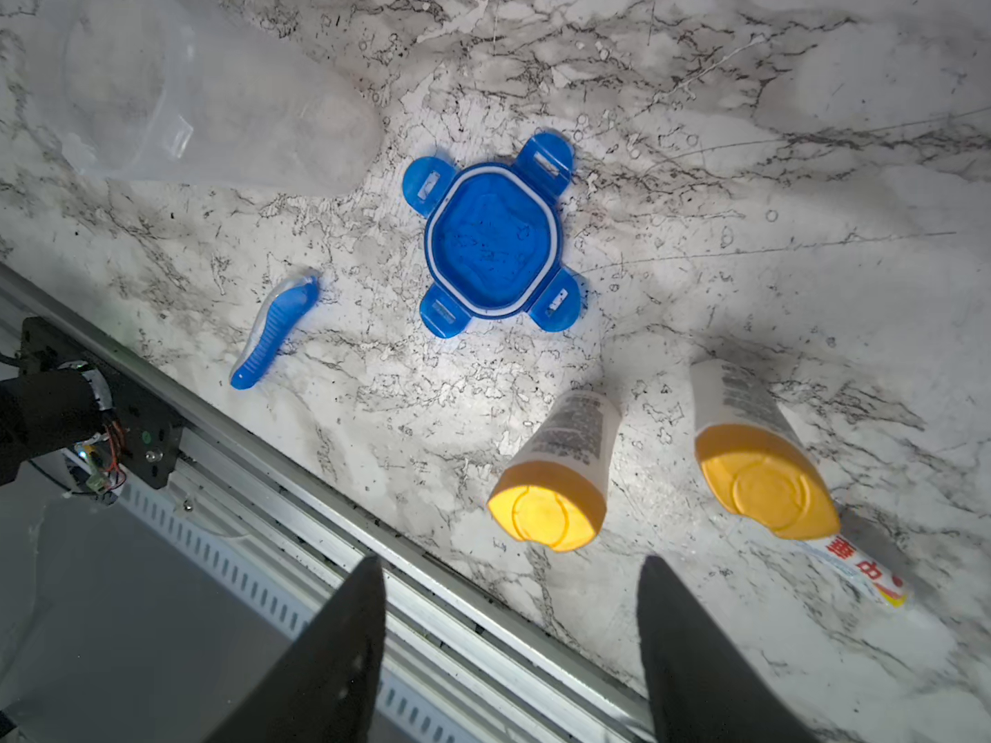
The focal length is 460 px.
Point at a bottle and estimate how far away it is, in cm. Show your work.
Pixel: (550, 474)
Edge pixels: (515, 454), (608, 481)
Span in the image = √((608 − 515)² + (481 − 454)²) = 97 px
True span ≈ 3.8 cm
Depth = focal length × true span ÷ span in the image = 460 × 3.8 ÷ 97 = 18.0 cm
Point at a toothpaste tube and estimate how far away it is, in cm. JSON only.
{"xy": [858, 567], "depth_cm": 22.5}
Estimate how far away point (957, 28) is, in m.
0.204
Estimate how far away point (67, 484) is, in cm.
45.1
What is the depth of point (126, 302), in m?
0.396
